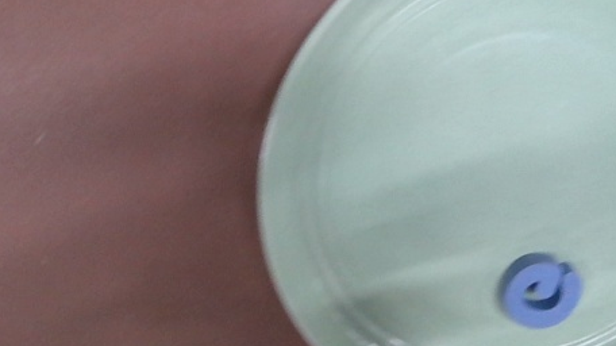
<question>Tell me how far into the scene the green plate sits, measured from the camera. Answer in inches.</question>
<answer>7.8</answer>
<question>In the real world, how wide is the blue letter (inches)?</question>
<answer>1.3</answer>
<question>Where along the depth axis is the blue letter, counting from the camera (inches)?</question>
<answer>8.3</answer>
